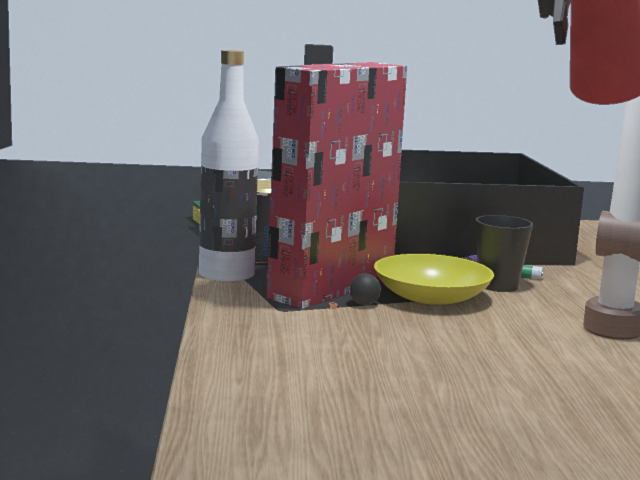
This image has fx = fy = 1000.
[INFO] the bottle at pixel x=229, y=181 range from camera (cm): 131
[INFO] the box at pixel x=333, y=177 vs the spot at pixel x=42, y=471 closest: box at pixel x=333, y=177
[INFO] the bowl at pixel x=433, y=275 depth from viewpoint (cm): 137
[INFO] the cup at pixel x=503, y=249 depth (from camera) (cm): 133
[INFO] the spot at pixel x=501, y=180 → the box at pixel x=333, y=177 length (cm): 61
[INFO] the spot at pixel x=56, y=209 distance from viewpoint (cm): 477
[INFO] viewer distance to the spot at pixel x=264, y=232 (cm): 141
